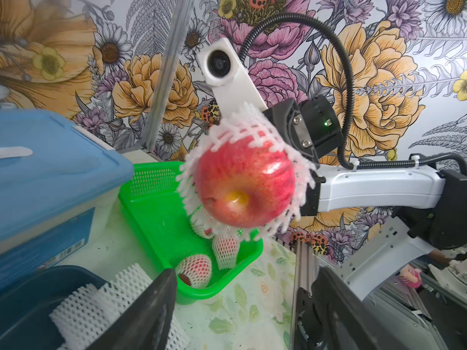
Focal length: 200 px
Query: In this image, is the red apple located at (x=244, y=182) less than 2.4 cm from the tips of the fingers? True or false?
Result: false
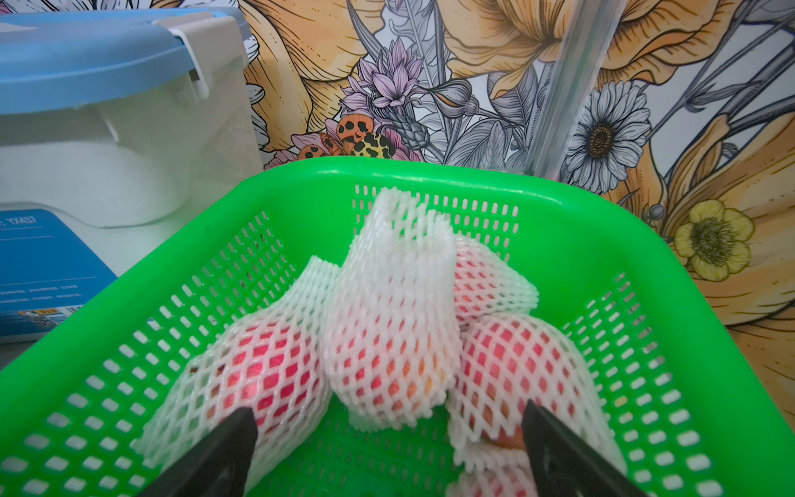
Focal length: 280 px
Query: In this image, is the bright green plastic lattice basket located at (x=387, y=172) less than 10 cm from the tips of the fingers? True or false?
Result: false
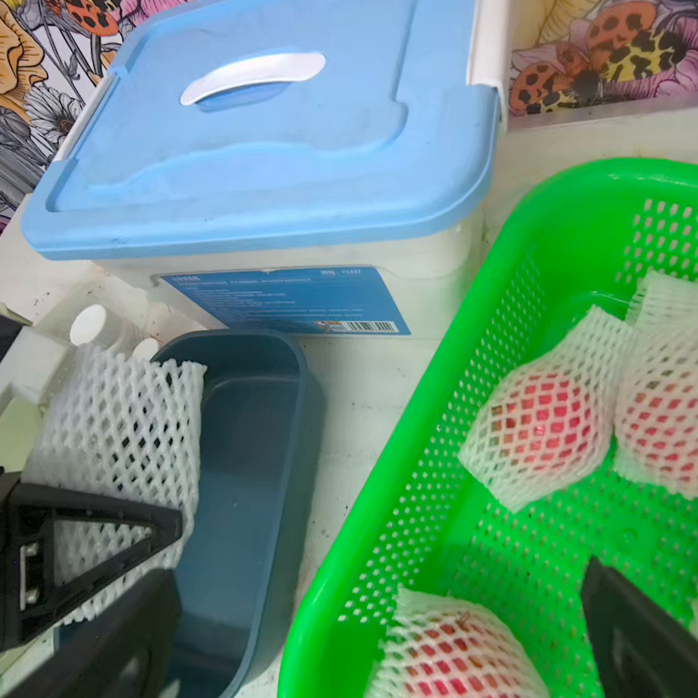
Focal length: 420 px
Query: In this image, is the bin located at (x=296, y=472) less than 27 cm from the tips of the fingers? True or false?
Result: true
